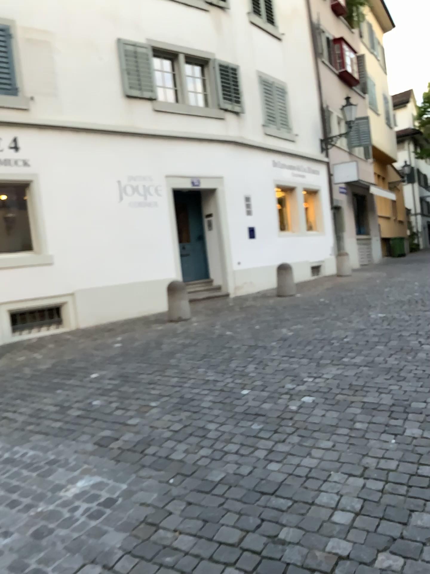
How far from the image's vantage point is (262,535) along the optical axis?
2133 millimetres

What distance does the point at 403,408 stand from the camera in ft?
11.0

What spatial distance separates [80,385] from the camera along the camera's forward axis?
15.3ft

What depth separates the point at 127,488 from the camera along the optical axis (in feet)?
8.74

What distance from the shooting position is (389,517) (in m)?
2.16

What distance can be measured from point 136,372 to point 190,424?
158 centimetres

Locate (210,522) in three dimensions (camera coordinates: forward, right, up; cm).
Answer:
(227, -2, -113)

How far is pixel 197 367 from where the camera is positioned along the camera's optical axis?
191 inches

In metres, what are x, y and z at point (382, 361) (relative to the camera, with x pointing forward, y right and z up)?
(4.43, 1.55, -0.73)

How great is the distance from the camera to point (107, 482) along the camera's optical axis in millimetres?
2771

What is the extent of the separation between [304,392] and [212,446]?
1.08m

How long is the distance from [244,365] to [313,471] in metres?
2.16

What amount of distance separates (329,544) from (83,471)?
62.0 inches

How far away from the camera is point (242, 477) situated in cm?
264

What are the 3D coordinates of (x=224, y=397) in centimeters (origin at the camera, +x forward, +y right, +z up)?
(394, 8, -94)

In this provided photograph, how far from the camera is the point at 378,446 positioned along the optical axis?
2.83 meters
